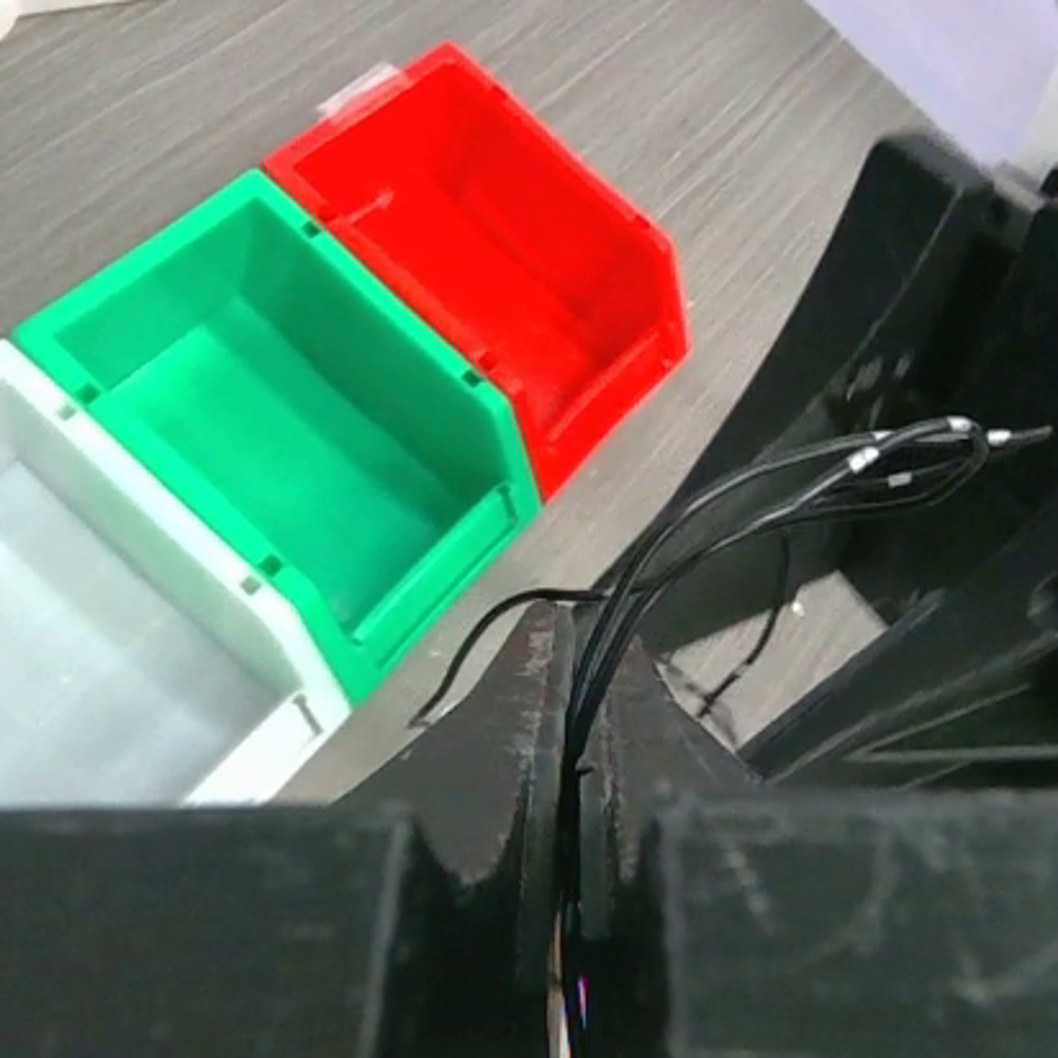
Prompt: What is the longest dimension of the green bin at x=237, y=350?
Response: 18.1cm.

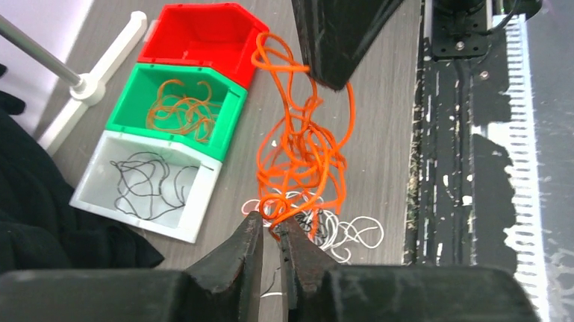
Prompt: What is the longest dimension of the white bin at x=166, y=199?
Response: 18.5cm.

